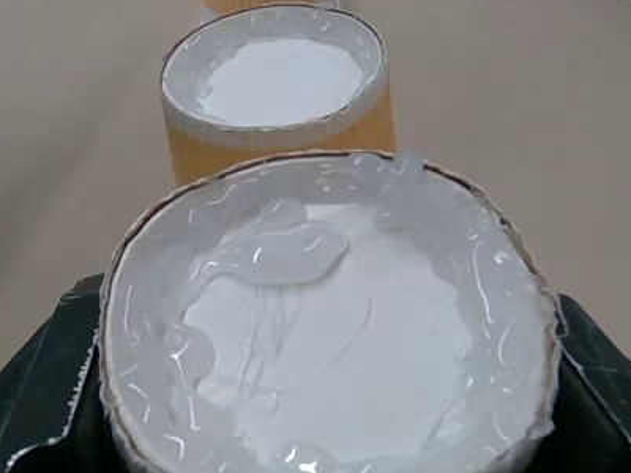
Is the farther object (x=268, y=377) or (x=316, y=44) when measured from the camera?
(x=316, y=44)

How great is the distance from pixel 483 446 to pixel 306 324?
23 mm

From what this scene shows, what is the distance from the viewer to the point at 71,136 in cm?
27.4

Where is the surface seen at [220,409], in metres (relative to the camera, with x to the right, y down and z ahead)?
(-0.010, 0.018, 0.064)

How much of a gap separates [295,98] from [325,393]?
9.2cm

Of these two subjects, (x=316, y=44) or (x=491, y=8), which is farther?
(x=491, y=8)

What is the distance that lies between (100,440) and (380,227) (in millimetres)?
42

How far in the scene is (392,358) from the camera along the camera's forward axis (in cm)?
6.9

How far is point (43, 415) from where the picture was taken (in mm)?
59

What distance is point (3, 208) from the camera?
0.799 feet

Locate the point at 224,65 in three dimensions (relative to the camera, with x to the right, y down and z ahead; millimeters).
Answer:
(-23, -43, 155)

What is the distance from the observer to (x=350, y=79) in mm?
148

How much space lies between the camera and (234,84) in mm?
149

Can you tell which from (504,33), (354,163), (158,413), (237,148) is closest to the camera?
(158,413)

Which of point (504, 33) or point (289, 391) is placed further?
point (504, 33)

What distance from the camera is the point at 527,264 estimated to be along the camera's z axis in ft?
0.253

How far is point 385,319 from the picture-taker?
72mm

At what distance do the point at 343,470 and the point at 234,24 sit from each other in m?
0.132

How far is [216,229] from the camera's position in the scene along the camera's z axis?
79mm

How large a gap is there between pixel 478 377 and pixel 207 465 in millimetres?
30

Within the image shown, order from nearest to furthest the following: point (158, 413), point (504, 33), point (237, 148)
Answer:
point (158, 413) < point (237, 148) < point (504, 33)

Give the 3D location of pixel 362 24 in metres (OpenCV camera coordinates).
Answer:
(0.011, -0.054, 0.161)
